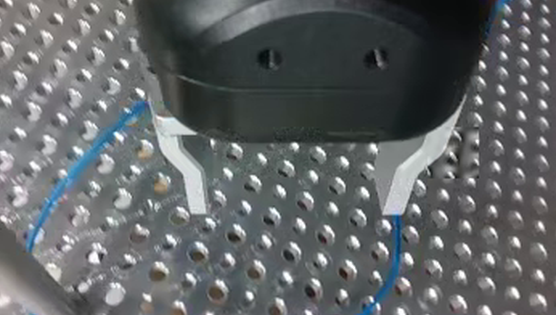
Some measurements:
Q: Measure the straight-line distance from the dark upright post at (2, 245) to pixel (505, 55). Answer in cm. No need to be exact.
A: 31
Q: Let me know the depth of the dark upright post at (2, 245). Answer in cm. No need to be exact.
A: 10
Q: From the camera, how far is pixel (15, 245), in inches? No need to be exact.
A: 4
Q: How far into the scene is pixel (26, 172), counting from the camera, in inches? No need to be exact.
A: 9
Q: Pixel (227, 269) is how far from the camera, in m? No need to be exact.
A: 0.22
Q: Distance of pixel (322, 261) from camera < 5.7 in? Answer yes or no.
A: no
